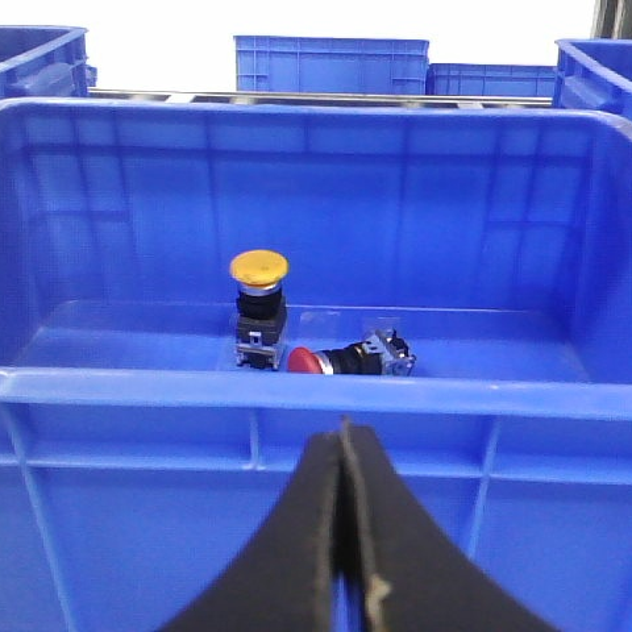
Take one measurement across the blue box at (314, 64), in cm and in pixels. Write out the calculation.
Actual size ≈ 42.6 cm
Edge pixels: (237, 63), (426, 67)
Size in the image = sqrt((426 - 237)^2 + (67 - 63)^2) = 189 px
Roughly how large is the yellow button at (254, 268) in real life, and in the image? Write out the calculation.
Actual size ≈ 3.7 cm
Edge pixels: (231, 268), (287, 268)
Size in the image = 287 - 231 = 56 px
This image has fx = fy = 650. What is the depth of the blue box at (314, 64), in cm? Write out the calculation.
Distance from the camera = focal length * actual size / size in the image = 650 * 42.6 / 189 = 146.5 cm
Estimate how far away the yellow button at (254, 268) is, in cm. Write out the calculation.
Distance from the camera = focal length * actual size / size in the image = 650 * 3.7 / 56 = 42.9 cm
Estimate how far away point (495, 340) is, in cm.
49.5
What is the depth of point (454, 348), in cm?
48.6
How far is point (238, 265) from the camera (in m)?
0.428
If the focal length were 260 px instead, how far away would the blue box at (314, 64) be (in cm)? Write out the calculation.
Distance from the camera = focal length * actual size / size in the image = 260 * 42.6 / 189 = 58.6 cm
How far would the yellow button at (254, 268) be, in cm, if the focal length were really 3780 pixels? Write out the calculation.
Distance from the camera = focal length * actual size / size in the image = 3780 * 3.7 / 56 = 249.8 cm
